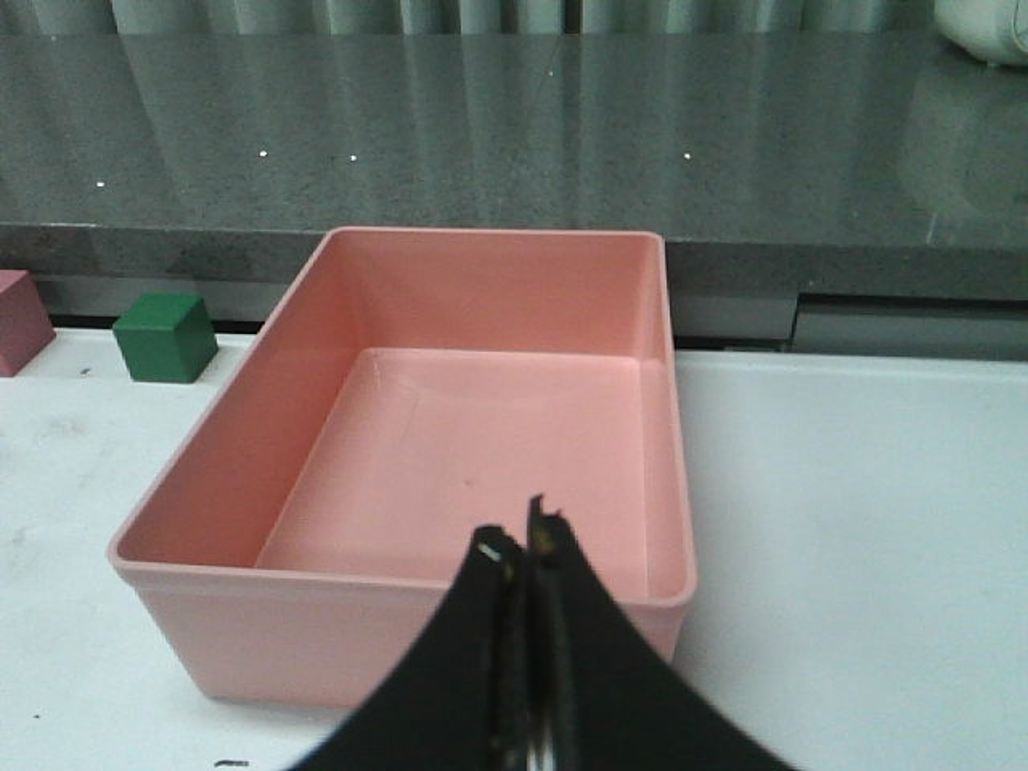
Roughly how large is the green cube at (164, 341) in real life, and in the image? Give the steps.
Actual span ≈ 6.6 cm
Endpoints: (164, 294), (164, 381)
Span in pixels = 381 − 294 = 87 px
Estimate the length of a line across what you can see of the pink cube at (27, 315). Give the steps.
Actual span ≈ 7.1 cm
Endpoints: (27, 273), (27, 363)
Span in pixels = 363 − 273 = 90 px
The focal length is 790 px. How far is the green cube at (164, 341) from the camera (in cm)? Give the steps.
Depth = focal length × actual span / span in pixels = 790 × 6.6 / 87 = 59.9 cm
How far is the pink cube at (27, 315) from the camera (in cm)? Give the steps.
Depth = focal length × actual span / span in pixels = 790 × 7.1 / 90 = 62.3 cm
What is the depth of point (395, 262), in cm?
57.6
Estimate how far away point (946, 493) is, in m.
0.48
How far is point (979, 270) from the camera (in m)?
0.55
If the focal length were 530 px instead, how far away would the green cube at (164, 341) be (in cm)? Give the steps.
Depth = focal length × actual span / span in pixels = 530 × 6.6 / 87 = 40.2 cm
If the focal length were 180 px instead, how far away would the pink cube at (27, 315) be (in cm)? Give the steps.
Depth = focal length × actual span / span in pixels = 180 × 7.1 / 90 = 14.2 cm
